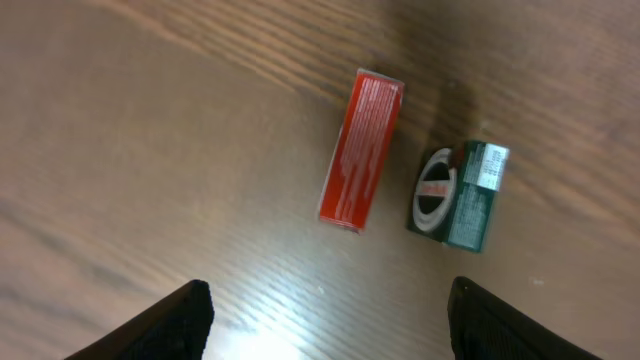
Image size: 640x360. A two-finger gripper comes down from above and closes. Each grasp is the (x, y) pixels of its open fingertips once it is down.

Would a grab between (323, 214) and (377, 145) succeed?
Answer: No

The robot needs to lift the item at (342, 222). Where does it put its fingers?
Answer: [[320, 145], [395, 167]]

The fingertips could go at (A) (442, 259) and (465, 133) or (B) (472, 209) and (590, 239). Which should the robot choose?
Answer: A

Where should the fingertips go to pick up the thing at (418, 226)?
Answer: [[407, 185], [497, 205]]

